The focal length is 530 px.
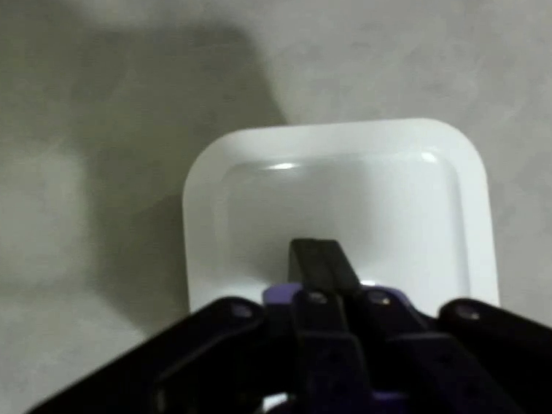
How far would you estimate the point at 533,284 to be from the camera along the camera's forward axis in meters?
0.38

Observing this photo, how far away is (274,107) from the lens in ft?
1.13

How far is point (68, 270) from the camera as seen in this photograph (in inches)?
12.48

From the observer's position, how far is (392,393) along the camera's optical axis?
101 mm

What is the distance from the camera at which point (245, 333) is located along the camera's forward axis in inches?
4.47

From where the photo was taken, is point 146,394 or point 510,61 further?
point 510,61

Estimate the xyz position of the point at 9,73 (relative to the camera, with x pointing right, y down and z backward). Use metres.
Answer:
(-0.160, -0.080, -0.309)

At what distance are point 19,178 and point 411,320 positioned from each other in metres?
0.27

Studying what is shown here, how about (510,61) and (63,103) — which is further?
(510,61)

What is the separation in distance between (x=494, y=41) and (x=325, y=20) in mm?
116

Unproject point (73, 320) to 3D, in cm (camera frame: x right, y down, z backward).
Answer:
(-12.5, 7.0, -31.8)

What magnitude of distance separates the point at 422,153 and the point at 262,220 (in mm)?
61

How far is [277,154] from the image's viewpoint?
0.612 ft

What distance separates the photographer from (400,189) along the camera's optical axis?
0.19 meters

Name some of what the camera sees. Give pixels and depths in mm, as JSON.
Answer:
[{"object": "lid", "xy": [413, 205], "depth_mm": 193}]

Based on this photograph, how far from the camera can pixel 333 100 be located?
1.155ft

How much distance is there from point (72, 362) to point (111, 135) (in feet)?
0.47

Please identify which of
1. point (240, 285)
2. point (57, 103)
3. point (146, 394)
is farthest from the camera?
point (57, 103)
